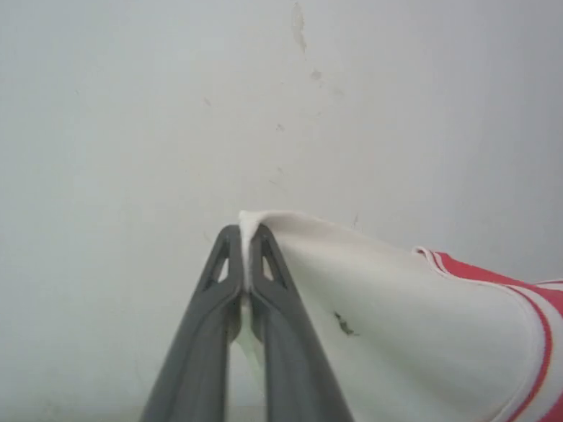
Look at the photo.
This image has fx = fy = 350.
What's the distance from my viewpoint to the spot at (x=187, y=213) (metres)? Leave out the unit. 0.570
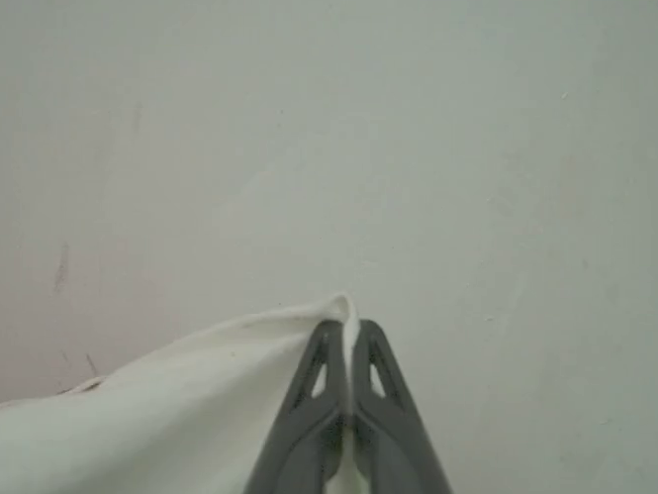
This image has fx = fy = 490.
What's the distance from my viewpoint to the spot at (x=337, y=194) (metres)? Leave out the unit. 0.243
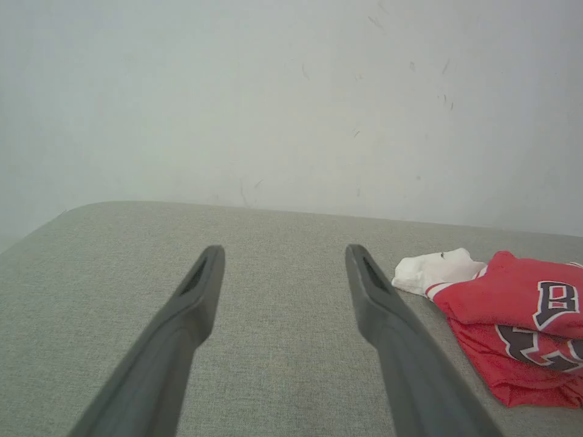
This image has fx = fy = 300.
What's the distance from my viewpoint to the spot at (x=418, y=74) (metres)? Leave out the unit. 0.568
